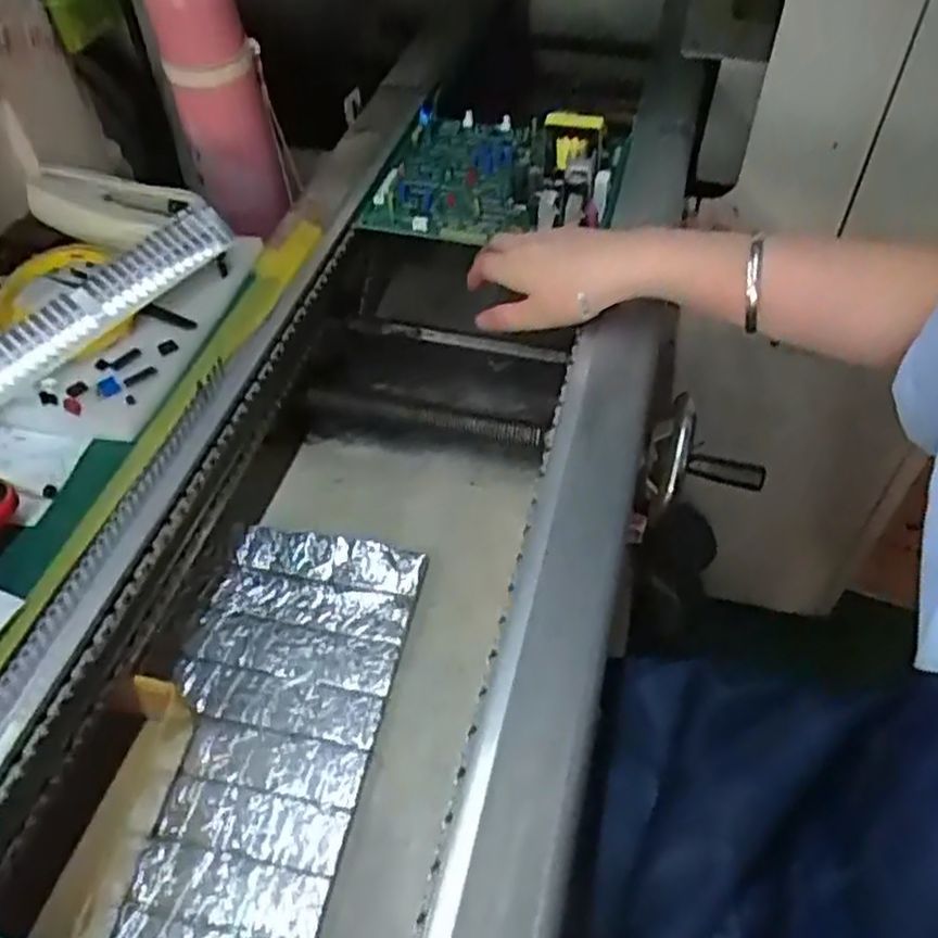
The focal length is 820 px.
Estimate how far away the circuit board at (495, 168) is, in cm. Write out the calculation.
Edges: (381, 180), (599, 186)
Physical span ≈ 16.7 cm
Span in pixels = sqrt((599 - 381)^2 + (186 - 180)^2) = 218 px
Distance from the camera = focal length * physical span / span in pixels = 820 * 16.7 / 218 = 62.8 cm
